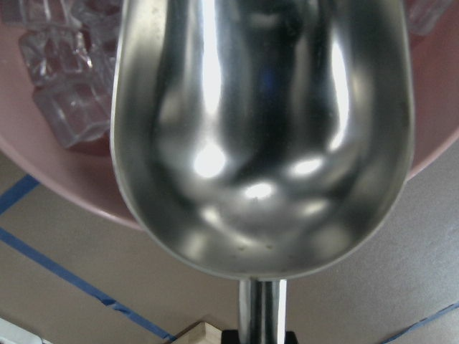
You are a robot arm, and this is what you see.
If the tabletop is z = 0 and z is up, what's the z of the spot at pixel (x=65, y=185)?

7.2 centimetres

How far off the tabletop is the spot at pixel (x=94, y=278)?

0.0 centimetres

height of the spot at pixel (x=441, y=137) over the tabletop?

7.9 centimetres

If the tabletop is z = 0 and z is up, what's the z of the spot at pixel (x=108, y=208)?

7.2 centimetres

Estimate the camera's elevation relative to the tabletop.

19.5 centimetres

